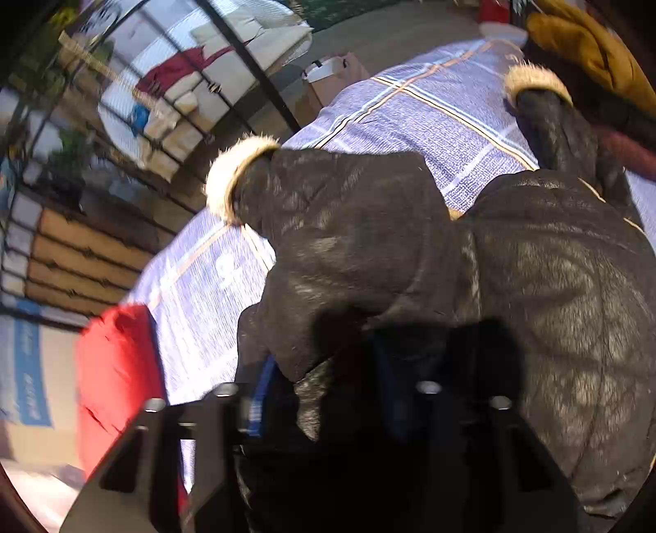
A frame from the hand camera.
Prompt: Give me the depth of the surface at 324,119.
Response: 29.3 cm

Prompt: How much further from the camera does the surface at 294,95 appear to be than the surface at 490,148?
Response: 86.8 cm

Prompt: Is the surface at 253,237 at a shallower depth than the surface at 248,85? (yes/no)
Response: yes

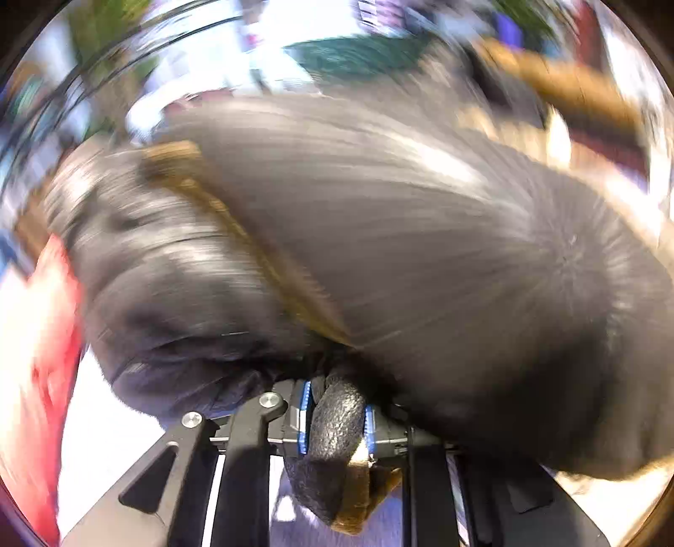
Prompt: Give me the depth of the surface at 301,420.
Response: 7.9 cm

